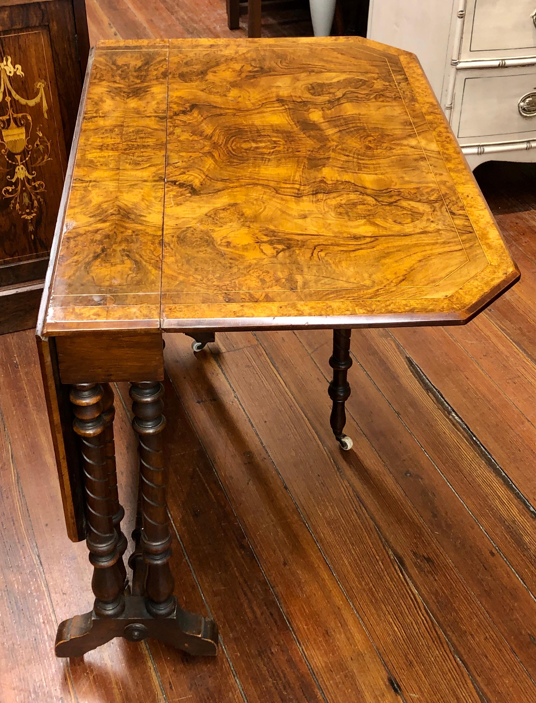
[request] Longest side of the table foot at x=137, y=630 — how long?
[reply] 0.35 m.
